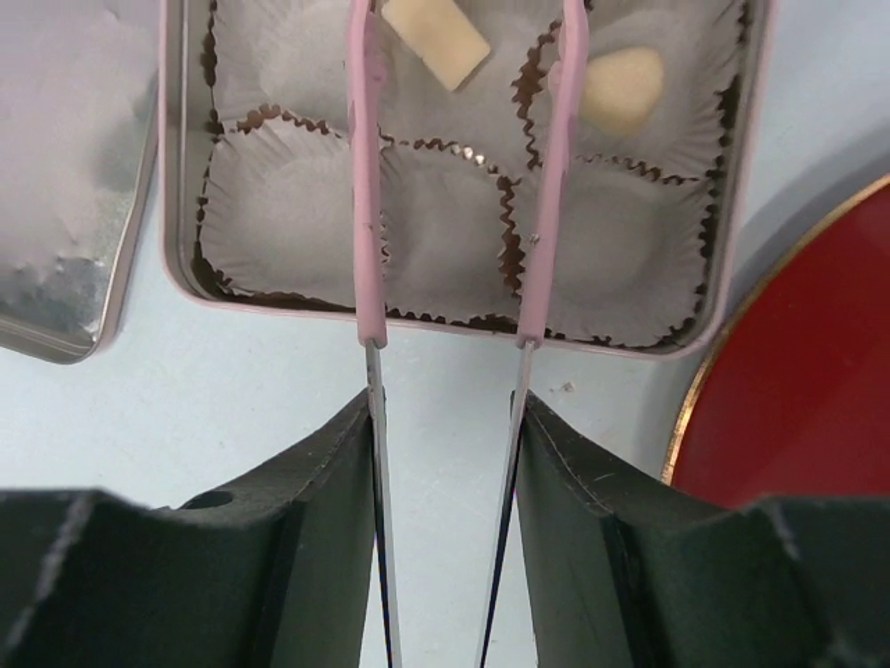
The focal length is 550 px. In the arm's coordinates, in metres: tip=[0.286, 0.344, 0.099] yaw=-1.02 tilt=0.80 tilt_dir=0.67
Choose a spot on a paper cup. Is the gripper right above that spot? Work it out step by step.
Paper cup: at (629, 274)
Spot straight below the gripper: (473, 359)
Error right in the image ≈ 0.061 m
Error up in the image ≈ 0.035 m
Image right, in the arm's axes = (cos(yaw), sin(yaw)) = (cos(-1.02), sin(-1.02)) = (0.523, -0.852)
Image up, in the arm's axes = (-sin(yaw), cos(yaw)) = (0.852, 0.523)
Move = error right · image right + error up · image up = 0.061 · (0.523, -0.852) + 0.035 · (0.852, 0.523) = (0.062, -0.034) m
New position = tip + move = (0.286, 0.344) + (0.062, -0.034) = (0.348, 0.310) m
Length of the move = √(0.062² + (-0.034)²) = 0.071 m
Lined up (within 0.02 m)? 0.071 ≥ 0.02, so no
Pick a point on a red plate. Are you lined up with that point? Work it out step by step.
Red plate: at (786, 407)
Spot straight below the gripper: (473, 359)
Error right in the image ≈ 0.126 m
Error up in the image ≈ -0.017 m
Image right, in the arm's axes = (cos(yaw), sin(yaw)) = (cos(-1.02), sin(-1.02)) = (0.523, -0.852)
Image up, in the arm's axes = (-sin(yaw), cos(yaw)) = (0.852, 0.523)
Move = error right · image right + error up · image up = 0.126 · (0.523, -0.852) + (-0.017) · (0.852, 0.523) = (0.051, -0.116) m
New position = tip + move = (0.286, 0.344) + (0.051, -0.116) = (0.337, 0.228) m
Length of the move = √(0.051² + (-0.116)²) = 0.127 m
Lined up (within 0.02 m)? 0.127 ≥ 0.02, so no
